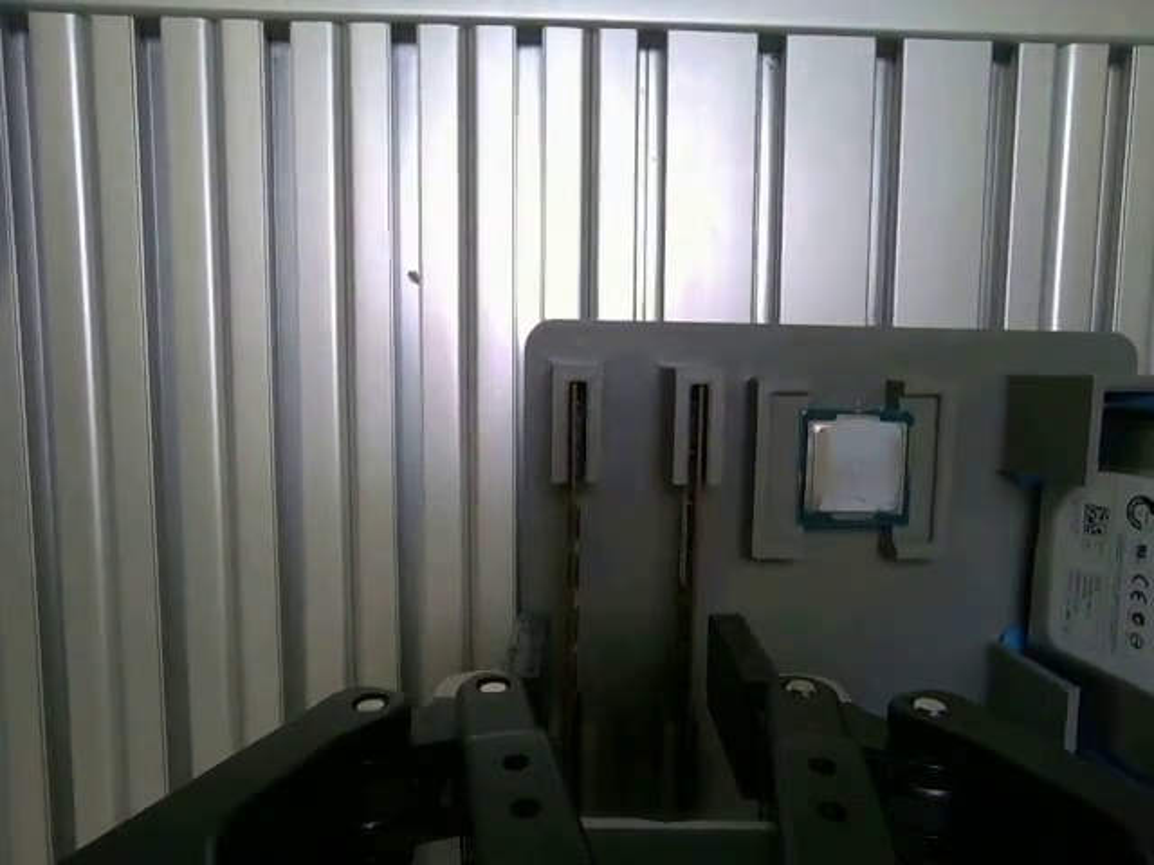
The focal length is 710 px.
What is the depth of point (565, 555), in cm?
23.2
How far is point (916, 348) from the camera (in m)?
0.23
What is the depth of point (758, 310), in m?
0.24
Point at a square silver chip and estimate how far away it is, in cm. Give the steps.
Location: (855, 451)
Endpoints: (853, 520), (858, 416)
Size in pixels = sqrt((858 - 853)^2 + (520 - 416)^2) = 104 px
True size ≈ 3.3 cm
Depth = focal length * true size / size in pixels = 710 * 3.3 / 104 = 22.5 cm
